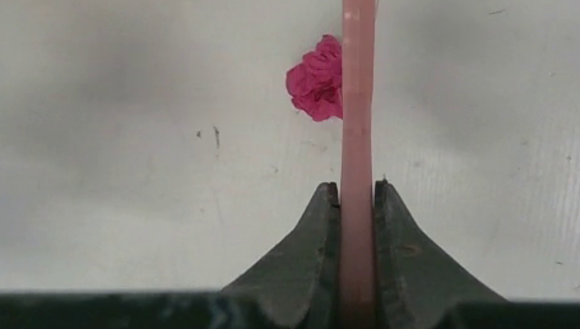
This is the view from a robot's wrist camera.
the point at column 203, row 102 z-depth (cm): 45
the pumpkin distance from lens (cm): Not visible
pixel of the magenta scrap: column 318, row 79
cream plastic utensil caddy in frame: False
